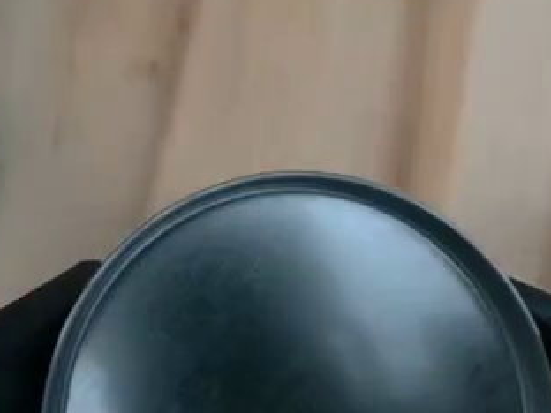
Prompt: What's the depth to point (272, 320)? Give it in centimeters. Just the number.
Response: 7.8

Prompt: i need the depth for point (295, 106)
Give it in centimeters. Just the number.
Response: 19.5

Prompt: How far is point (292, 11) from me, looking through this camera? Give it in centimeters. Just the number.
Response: 19.8

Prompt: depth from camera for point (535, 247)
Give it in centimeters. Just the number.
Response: 21.2

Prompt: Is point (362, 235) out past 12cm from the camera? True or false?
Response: false

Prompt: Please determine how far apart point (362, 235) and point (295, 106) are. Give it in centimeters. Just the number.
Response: 11.9

